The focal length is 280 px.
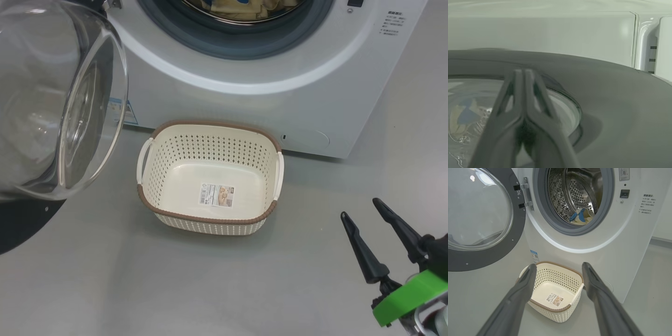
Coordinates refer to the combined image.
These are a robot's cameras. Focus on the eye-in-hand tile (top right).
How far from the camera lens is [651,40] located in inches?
18.36

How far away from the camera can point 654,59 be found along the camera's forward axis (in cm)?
47.7

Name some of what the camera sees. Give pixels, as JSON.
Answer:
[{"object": "door", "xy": [642, 134]}]

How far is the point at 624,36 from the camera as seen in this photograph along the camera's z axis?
463 millimetres

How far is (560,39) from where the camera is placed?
1.561 feet

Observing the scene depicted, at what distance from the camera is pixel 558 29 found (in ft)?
1.548
